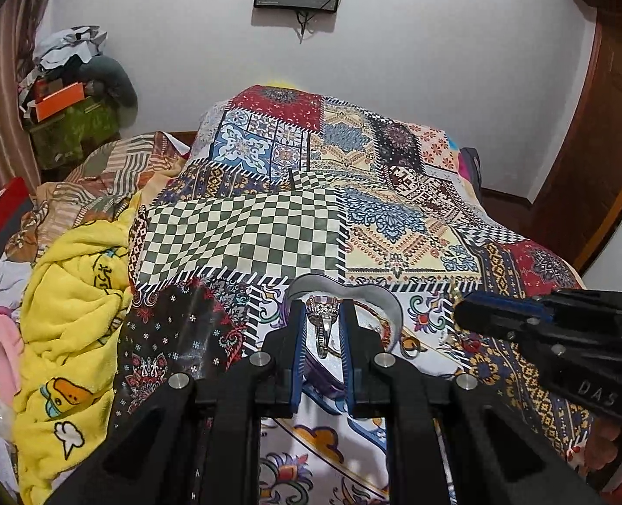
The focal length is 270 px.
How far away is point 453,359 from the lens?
0.218 meters

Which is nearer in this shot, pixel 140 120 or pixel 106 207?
pixel 106 207

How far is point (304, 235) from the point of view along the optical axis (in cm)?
28.3

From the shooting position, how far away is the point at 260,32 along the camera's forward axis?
0.977 metres

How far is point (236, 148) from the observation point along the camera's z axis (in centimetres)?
48.1

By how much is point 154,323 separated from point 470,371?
12.55 inches

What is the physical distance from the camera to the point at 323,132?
24.57 inches

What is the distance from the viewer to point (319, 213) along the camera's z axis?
0.972 feet

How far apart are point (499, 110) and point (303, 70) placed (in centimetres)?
126.8

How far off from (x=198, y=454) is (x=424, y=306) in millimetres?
257

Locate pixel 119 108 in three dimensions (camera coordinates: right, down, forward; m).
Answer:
(-1.167, -0.837, 1.117)

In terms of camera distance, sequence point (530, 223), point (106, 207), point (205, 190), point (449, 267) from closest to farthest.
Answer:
point (449, 267), point (205, 190), point (106, 207), point (530, 223)

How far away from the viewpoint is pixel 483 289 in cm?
27.3

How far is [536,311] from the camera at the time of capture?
102 mm

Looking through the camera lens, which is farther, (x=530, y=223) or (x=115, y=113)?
(x=530, y=223)

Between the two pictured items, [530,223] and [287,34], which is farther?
[530,223]

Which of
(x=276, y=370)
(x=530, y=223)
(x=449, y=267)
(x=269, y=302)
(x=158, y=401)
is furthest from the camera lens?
(x=530, y=223)

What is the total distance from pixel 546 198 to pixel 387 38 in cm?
169.9

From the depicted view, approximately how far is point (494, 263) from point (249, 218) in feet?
1.039

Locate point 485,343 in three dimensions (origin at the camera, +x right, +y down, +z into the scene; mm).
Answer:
(193, 104, 239)

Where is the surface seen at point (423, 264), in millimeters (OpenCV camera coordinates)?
(123, 14, 275)

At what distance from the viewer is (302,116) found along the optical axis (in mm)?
624

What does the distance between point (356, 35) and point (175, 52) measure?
0.962 meters
